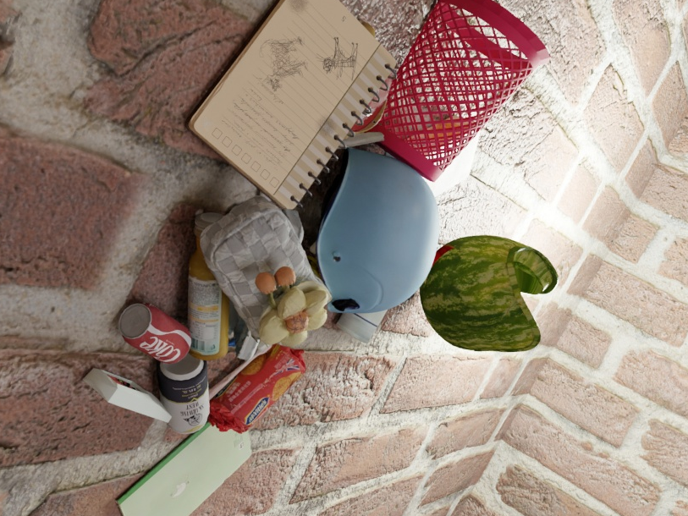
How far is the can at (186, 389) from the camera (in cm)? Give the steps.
Endpoints: (182, 359), (192, 432)
True size ≈ 10.0 cm
Size in the image = √((192 - 182)² + (432 - 359)²) = 74 px
Focal length ≈ 780 px
Distance = focal length × true size / size in the image = 780 × 10.0 / 74 = 105.4 cm
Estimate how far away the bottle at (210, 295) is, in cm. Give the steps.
Endpoints: (208, 212), (208, 360)
True size ≈ 18.4 cm
Size in the image = 360 - 212 = 148 px
Distance = focal length × true size / size in the image = 780 × 18.4 / 148 = 97.0 cm
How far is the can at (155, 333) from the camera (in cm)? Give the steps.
Endpoints: (120, 313), (188, 351)
True size ≈ 9.4 cm
Size in the image = √((188 - 120)² + (351 - 313)²) = 78 px
Distance = focal length × true size / size in the image = 780 × 9.4 / 78 = 94.0 cm
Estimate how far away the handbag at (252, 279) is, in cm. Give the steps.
Endpoints: (237, 204), (297, 349)
True size ≈ 18.2 cm
Size in the image = √((297 - 237)² + (349 - 204)²) = 157 px
Distance = focal length × true size / size in the image = 780 × 18.2 / 157 = 90.4 cm
